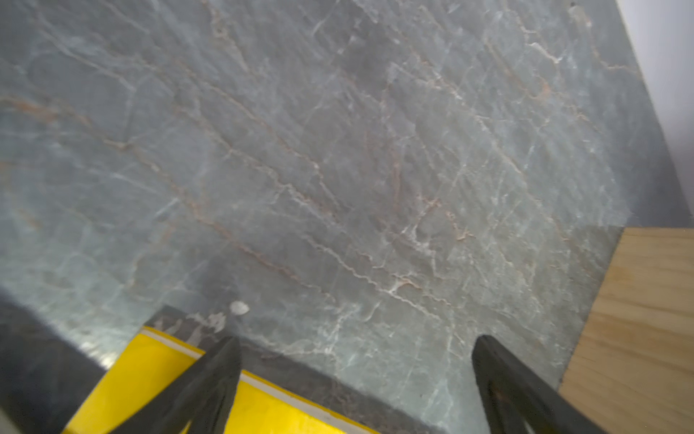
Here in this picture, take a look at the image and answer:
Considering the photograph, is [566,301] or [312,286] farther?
[566,301]

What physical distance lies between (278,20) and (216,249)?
0.337 feet

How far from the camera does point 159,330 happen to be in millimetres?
94

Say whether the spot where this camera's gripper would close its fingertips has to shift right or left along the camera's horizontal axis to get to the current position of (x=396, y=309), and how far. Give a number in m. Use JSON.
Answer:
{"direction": "right", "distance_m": 0.026}

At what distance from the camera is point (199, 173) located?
10.2 cm

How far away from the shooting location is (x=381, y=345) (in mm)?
135

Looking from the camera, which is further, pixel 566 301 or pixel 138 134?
pixel 566 301

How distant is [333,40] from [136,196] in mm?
111

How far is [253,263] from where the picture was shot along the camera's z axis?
0.358 feet

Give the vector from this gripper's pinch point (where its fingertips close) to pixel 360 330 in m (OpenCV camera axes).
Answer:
(0.005, 0.007, 0.036)

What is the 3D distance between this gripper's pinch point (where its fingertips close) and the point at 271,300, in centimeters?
4.2

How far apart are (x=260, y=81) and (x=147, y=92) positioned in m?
0.044

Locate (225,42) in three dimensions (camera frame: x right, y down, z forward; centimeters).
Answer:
(-5.5, -7.0, 10.6)

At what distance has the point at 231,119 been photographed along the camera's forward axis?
10.7 cm

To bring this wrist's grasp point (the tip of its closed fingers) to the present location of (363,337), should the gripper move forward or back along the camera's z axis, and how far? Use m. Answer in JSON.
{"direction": "forward", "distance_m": 0.037}

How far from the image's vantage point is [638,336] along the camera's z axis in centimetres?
18.4

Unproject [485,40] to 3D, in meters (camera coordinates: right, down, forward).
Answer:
(0.092, -0.112, 0.168)

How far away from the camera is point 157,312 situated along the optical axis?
9.4 centimetres

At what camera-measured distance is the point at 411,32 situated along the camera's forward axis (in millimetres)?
145

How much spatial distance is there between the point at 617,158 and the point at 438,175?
0.739 ft

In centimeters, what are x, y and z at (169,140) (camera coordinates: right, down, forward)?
(-7.3, -2.8, 9.8)

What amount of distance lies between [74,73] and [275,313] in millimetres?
114

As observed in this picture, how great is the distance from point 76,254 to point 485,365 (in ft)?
0.491

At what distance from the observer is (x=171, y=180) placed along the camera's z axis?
98mm
